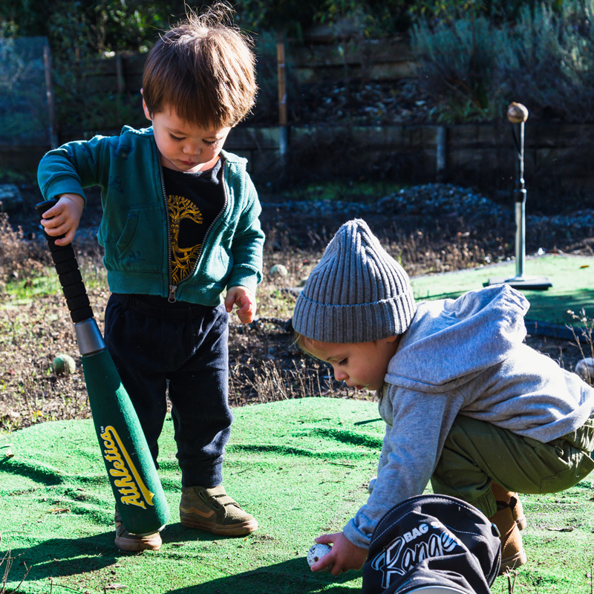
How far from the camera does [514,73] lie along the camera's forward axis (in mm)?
11289

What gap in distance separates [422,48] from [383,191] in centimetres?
265

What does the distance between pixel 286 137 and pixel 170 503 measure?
10.8m

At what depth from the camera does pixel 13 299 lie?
6453 mm

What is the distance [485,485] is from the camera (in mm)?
1963

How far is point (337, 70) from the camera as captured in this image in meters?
14.4

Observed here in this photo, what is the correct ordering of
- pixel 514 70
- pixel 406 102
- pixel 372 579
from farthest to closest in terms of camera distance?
pixel 406 102 > pixel 514 70 > pixel 372 579

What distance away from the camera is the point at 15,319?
221 inches

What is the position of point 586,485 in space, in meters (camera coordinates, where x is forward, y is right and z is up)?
(2.62, 1.07, -0.70)

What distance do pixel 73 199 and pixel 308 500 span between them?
134cm

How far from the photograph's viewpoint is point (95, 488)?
273 centimetres

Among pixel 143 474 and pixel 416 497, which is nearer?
pixel 416 497

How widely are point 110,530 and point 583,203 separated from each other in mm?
9591

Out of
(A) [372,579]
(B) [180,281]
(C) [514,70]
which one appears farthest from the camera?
(C) [514,70]

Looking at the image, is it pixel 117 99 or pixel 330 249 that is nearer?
pixel 330 249

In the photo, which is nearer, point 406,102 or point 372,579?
point 372,579

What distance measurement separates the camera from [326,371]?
14.3 feet

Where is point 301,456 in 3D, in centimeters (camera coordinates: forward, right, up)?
(300, 2, -67)

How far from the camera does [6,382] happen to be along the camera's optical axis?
423 cm

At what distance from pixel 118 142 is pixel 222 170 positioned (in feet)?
1.13

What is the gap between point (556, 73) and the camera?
11.1 m

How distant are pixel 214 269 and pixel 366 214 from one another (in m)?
8.34

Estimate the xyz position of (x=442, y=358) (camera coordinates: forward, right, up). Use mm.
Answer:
(1811, 372, -158)
